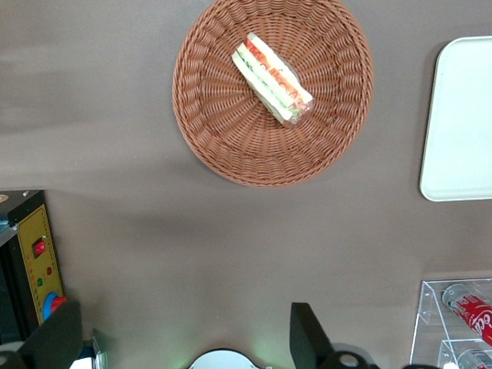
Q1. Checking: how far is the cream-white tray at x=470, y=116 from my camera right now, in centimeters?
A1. Its depth is about 58.2 centimeters.

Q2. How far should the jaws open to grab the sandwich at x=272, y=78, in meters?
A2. I'd say 0.053 meters.

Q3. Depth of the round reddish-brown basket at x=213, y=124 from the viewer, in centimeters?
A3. Close to 57.7 centimeters.

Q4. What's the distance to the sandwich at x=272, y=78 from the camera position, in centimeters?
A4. I'd estimate 46.7 centimeters.

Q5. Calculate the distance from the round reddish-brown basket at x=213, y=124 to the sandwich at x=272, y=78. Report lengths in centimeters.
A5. 14.2 centimeters

